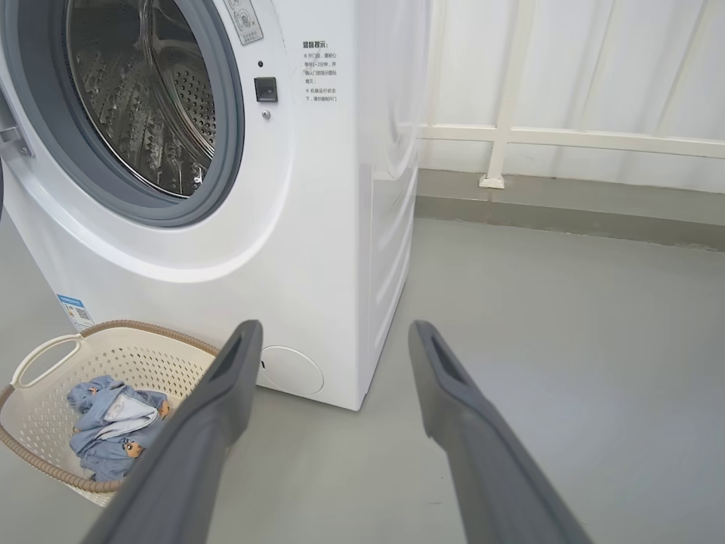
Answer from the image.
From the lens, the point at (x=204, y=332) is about 21.6 in away.
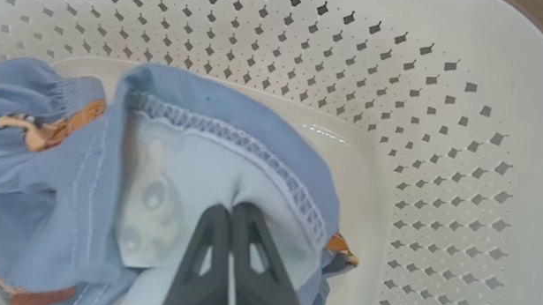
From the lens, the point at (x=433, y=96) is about 7.9 in away.
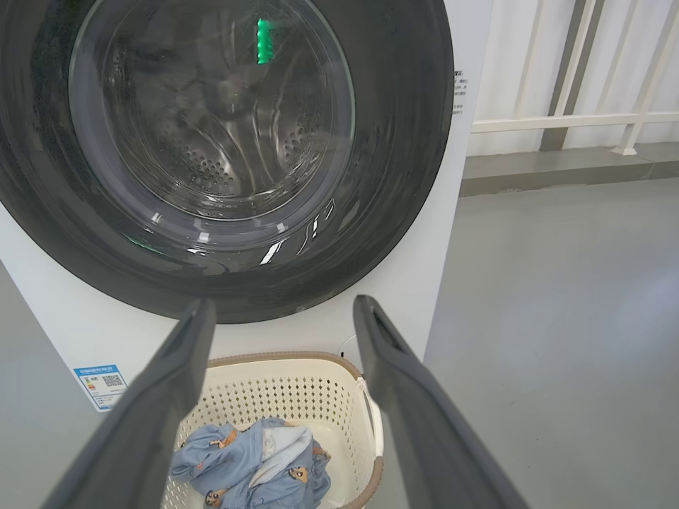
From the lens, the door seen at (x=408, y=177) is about 15.4 in away.
